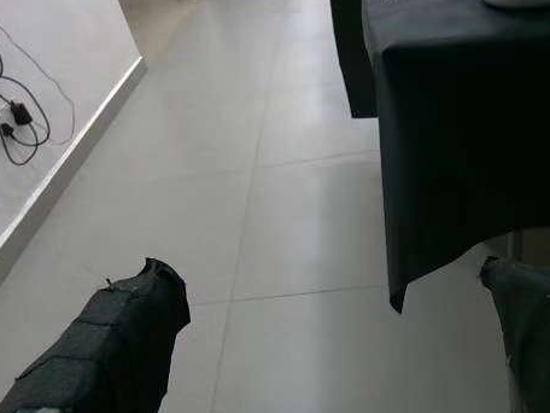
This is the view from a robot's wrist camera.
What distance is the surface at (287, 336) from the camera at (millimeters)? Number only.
989

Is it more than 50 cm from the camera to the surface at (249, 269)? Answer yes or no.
yes

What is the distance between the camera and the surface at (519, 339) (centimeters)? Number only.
8.8

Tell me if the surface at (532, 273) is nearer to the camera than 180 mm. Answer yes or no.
yes

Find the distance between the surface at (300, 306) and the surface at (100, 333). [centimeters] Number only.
98.8

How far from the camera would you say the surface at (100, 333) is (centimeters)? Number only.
7.5

